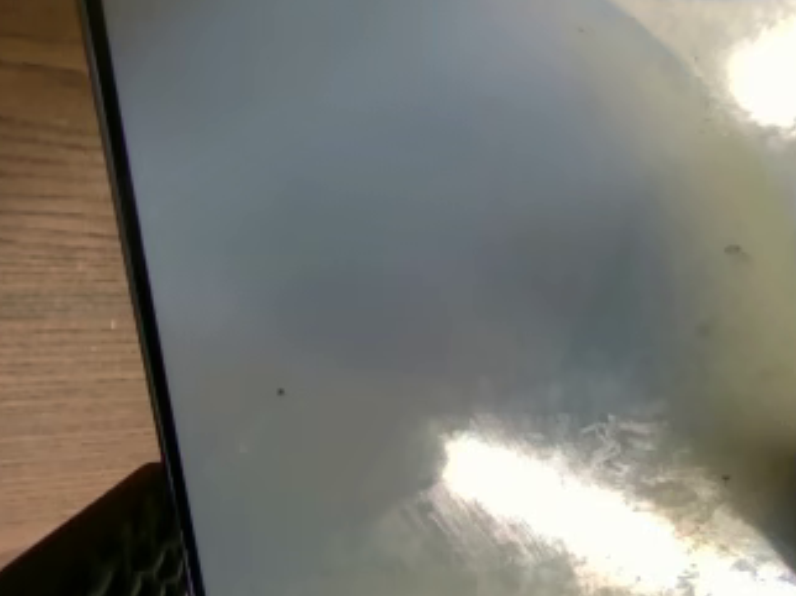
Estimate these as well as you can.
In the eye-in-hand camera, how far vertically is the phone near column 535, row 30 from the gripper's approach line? Up 0.057 m
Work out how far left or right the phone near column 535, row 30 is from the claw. Right 0.006 m
